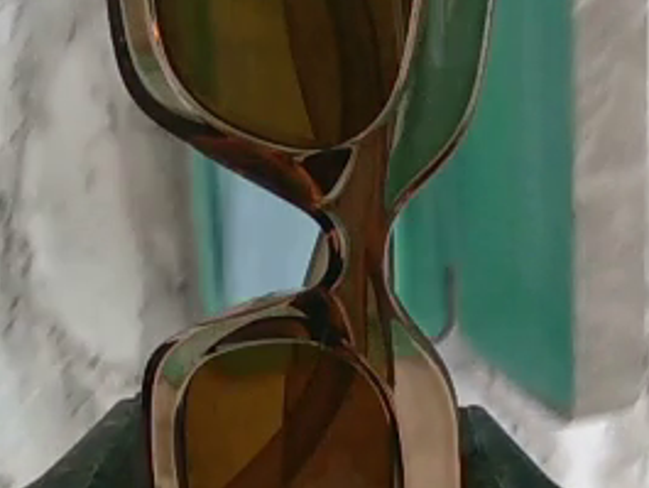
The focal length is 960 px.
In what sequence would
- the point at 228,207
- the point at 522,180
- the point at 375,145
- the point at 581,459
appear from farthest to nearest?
1. the point at 581,459
2. the point at 228,207
3. the point at 522,180
4. the point at 375,145

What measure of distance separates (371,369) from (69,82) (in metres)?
0.135

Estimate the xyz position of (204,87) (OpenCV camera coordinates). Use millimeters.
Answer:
(-14, -18, 114)

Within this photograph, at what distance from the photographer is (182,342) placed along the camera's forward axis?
0.421ft

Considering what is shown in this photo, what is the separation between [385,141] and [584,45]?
7.4 centimetres

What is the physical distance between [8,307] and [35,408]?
2.6 centimetres

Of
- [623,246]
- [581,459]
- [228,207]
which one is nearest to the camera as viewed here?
[623,246]

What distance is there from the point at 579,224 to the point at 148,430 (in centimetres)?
9.1

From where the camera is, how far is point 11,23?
0.731ft

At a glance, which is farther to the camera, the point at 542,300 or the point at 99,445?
the point at 542,300

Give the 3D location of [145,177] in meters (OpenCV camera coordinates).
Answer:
(-0.043, -0.016, 0.237)

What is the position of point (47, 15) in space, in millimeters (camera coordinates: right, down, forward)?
(-63, -52, 225)

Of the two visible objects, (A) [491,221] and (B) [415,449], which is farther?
(A) [491,221]

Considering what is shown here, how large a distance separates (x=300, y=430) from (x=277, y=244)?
11.3cm

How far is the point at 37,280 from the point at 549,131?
0.126 m

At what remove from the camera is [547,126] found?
18.6 cm

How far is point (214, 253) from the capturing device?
0.763 ft

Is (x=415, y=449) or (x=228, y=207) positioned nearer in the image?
(x=415, y=449)

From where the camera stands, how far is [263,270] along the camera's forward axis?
0.782 ft

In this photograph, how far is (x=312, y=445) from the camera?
0.129m

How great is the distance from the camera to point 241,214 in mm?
234

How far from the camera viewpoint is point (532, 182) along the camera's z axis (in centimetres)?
19.7

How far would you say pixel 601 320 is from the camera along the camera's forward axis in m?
0.183
